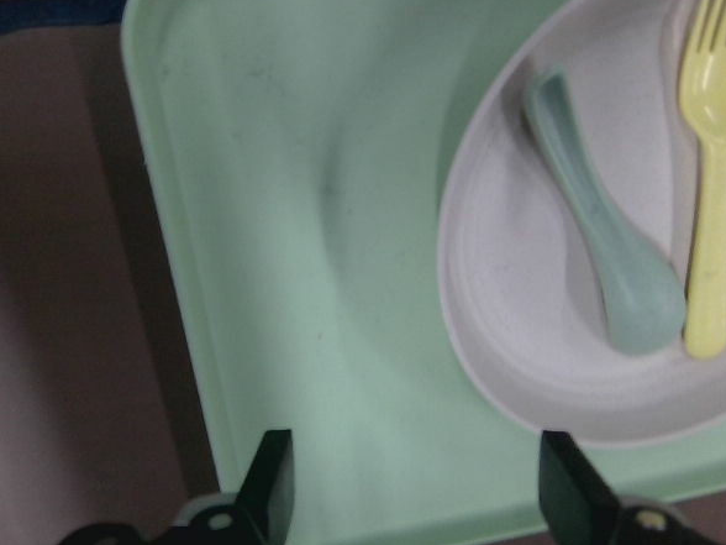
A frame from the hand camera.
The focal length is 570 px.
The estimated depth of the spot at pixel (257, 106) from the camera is 20.6 cm.
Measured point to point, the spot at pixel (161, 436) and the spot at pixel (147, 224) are 9.1 cm apart.
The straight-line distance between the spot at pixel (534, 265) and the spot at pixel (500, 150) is 5.1 cm.
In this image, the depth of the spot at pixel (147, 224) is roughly 21.2 cm.
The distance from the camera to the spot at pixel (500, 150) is 21.9 cm.
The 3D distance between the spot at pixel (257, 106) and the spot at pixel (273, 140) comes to 1.3 cm.
